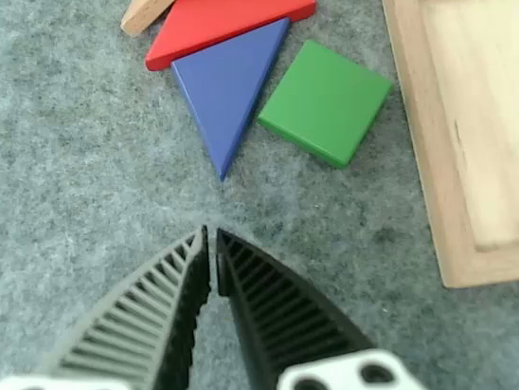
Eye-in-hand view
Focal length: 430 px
Q1. To approach the blue triangle from the side facing the green square, do I come in from the left or right, in the camera view?
A1. Right.

Q2. To stop the blue triangle from being pushed sideways into the green square, which side of the blue triangle should a stopper go on, left or right, as the camera sees it?
A2. Right.

